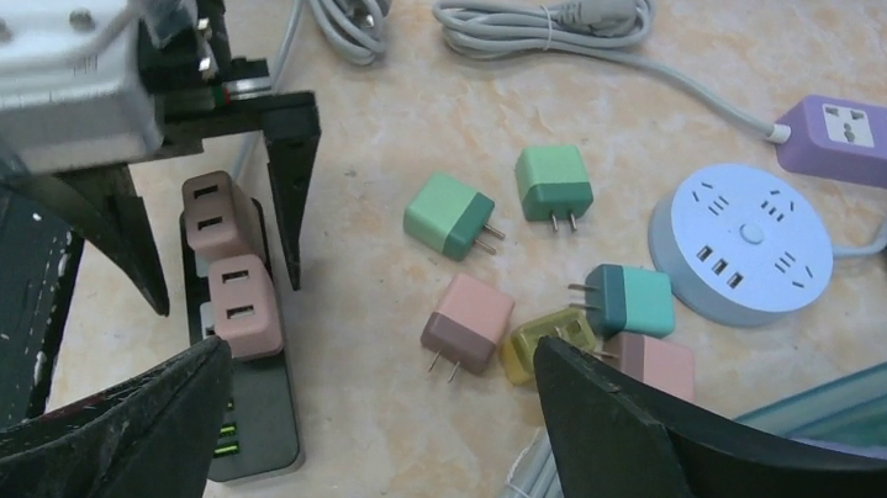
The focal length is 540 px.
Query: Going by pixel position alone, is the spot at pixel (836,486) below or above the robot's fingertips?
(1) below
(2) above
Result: 1
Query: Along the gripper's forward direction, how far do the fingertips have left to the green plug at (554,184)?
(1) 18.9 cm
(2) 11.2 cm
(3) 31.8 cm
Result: 1
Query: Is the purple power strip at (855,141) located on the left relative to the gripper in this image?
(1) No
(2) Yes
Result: 1
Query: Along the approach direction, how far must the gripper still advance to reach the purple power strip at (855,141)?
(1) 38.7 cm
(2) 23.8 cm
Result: 2
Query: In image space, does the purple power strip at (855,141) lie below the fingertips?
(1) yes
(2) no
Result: 2
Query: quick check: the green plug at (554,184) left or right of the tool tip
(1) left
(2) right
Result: 2
